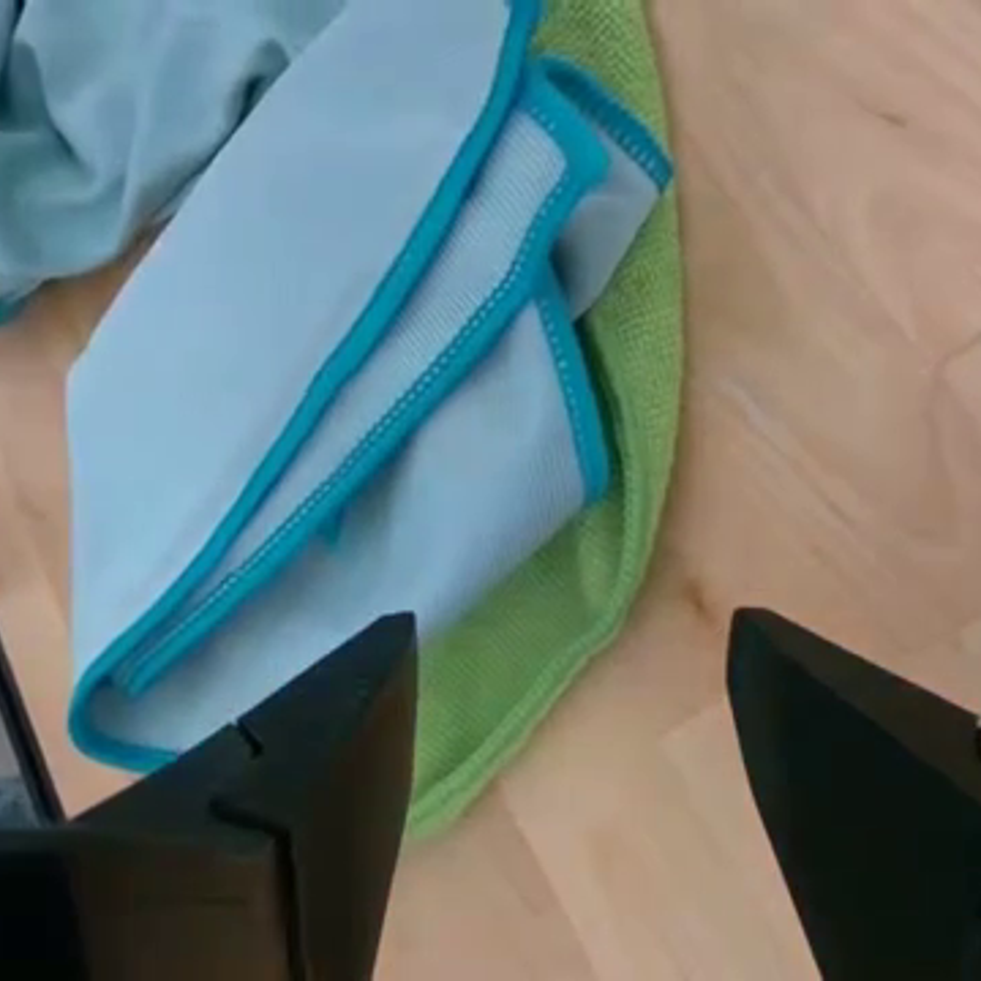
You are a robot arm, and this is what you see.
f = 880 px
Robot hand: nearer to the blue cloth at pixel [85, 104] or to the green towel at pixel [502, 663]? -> It would be the green towel.
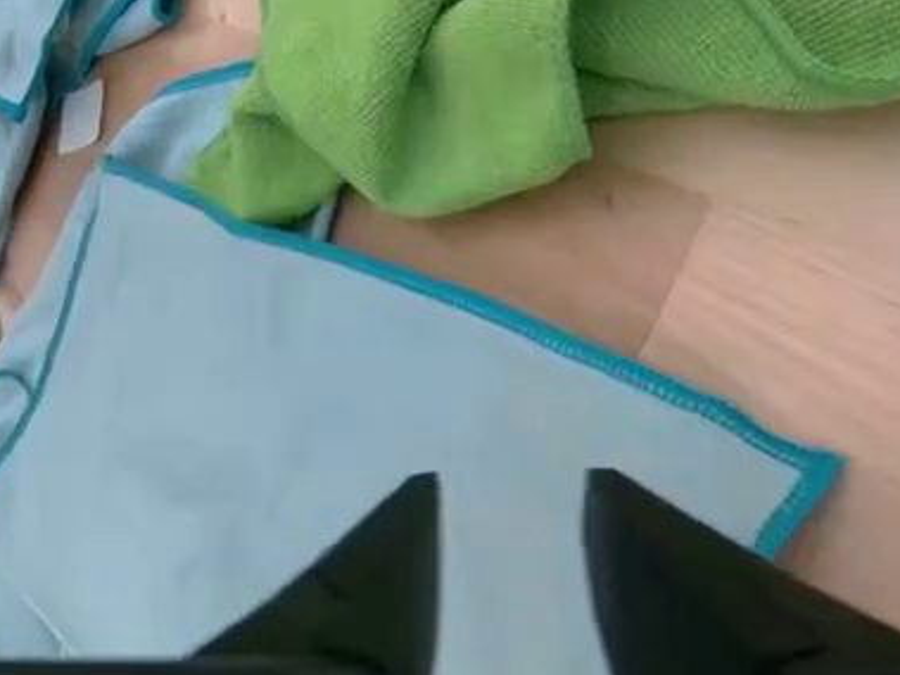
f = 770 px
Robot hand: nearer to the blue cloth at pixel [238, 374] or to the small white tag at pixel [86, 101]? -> It would be the blue cloth.
